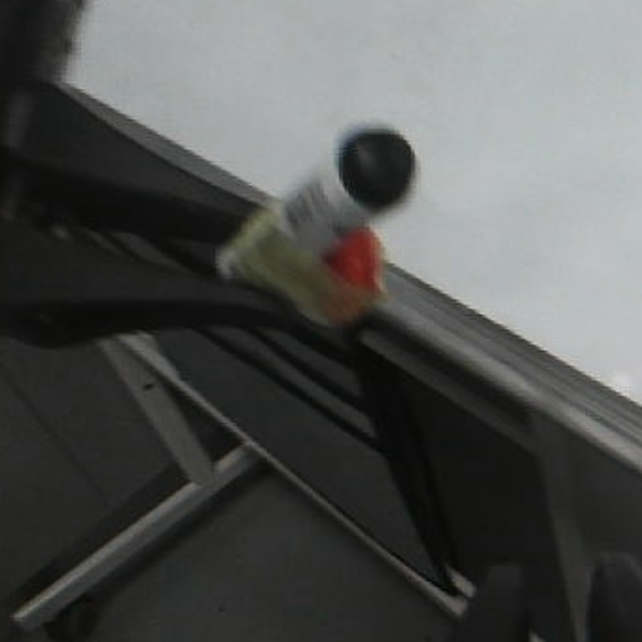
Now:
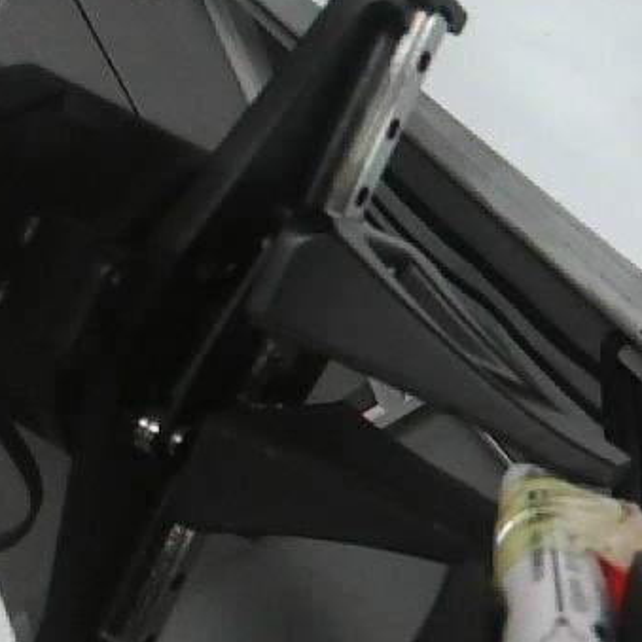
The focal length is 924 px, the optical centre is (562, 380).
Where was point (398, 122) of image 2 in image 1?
moved
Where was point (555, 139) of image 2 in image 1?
[231, 129]
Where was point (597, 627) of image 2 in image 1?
moved
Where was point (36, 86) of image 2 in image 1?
moved
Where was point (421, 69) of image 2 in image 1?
moved
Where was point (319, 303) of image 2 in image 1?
out of view
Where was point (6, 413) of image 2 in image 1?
moved
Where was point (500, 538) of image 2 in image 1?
moved
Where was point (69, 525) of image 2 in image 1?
moved
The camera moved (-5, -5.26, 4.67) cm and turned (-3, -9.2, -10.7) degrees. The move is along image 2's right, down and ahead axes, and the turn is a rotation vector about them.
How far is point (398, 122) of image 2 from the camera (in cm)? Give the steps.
Match in image 1: it moved, so can't triangulate
Depth by eye ≈ 18.8 cm
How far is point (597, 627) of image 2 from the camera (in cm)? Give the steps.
Match in image 1: it moved, so can't triangulate
Depth by eye ≈ 9.6 cm
